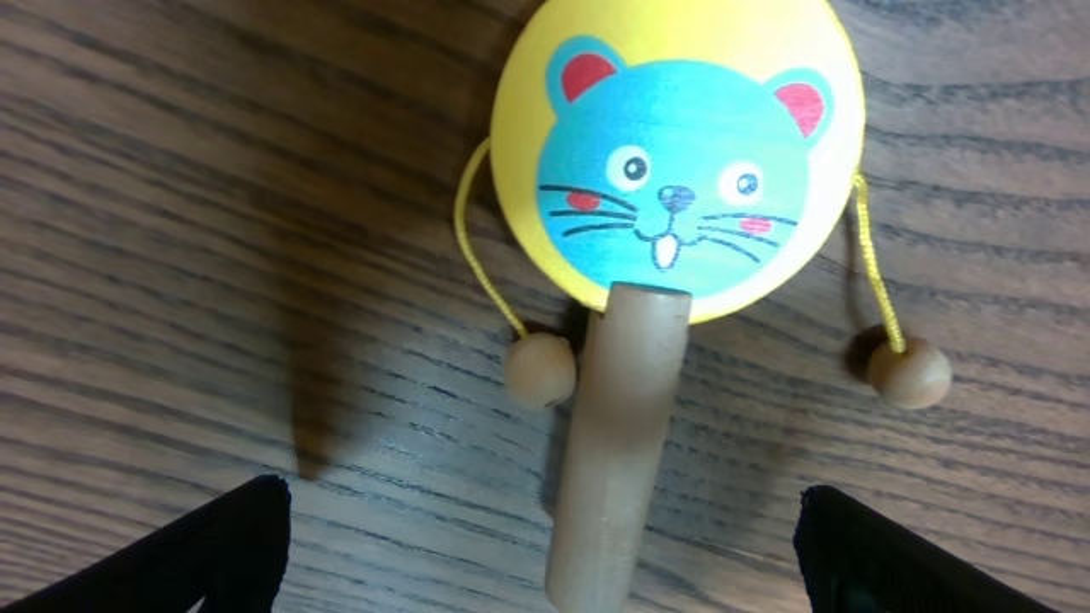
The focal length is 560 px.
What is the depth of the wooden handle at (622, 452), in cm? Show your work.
Physical span: about 1.4 cm
Edge pixels: (567, 442), (657, 459)
Apparent span = sqrt((657 - 567)^2 + (459 - 442)^2) = 92 px
Distance from the camera = focal length * physical span / apparent span = 560 * 1.4 / 92 = 8.5 cm
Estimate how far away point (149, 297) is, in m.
0.09
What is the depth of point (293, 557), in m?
0.11
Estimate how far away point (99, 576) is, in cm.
6.0
